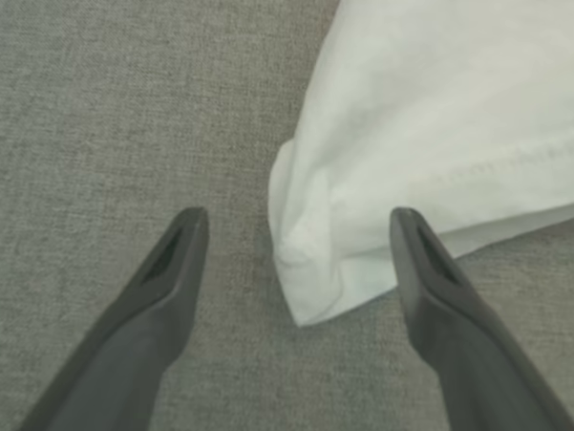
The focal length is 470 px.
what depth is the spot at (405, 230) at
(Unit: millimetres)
Around 98 millimetres.
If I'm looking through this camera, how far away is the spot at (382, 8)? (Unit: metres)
The depth is 0.108 metres.
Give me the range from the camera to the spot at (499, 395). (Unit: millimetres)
That's 68 millimetres.
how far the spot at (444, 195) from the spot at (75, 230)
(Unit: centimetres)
Close to 9.8 centimetres.
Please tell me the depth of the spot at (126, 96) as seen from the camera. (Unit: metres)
Around 0.146 metres.
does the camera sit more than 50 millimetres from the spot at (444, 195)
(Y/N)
Y
